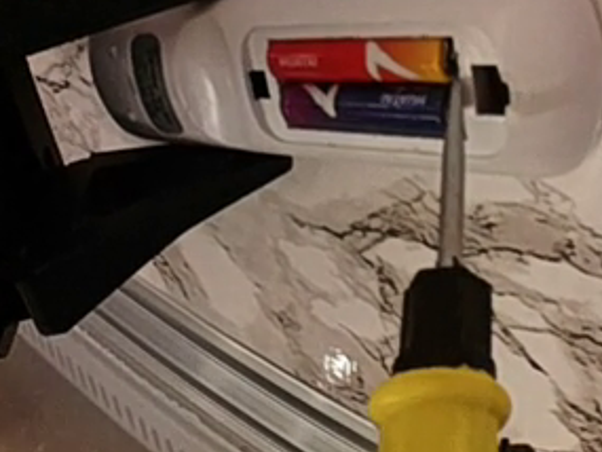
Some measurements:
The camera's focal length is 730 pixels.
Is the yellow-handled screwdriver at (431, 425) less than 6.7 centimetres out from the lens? No.
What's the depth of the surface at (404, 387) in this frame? About 9.0 centimetres.
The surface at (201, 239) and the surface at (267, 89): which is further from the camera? The surface at (201, 239).
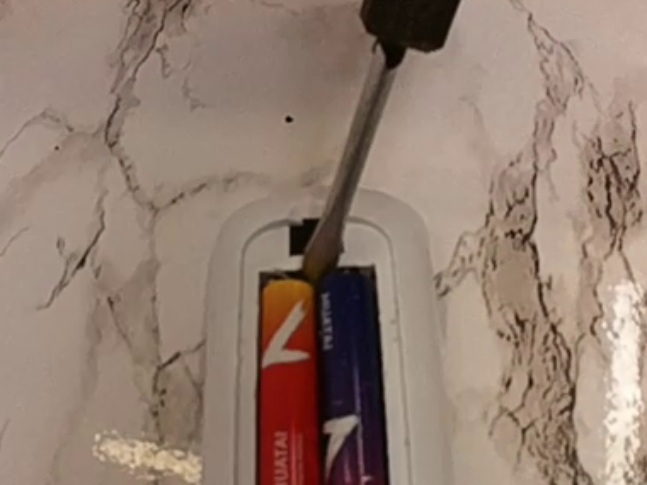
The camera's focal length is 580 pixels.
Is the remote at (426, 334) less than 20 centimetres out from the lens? Yes.
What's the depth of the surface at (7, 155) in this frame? About 16.2 centimetres.
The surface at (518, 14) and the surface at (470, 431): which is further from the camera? The surface at (518, 14).
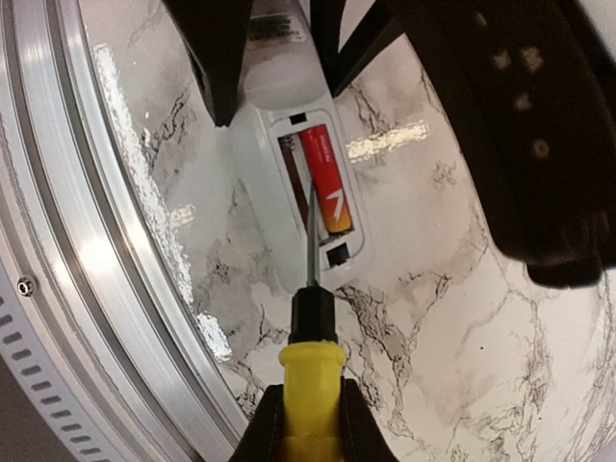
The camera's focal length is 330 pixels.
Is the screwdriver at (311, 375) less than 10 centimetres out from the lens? Yes.
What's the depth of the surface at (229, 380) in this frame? About 15.8 centimetres.
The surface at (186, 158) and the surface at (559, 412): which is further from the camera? The surface at (559, 412).
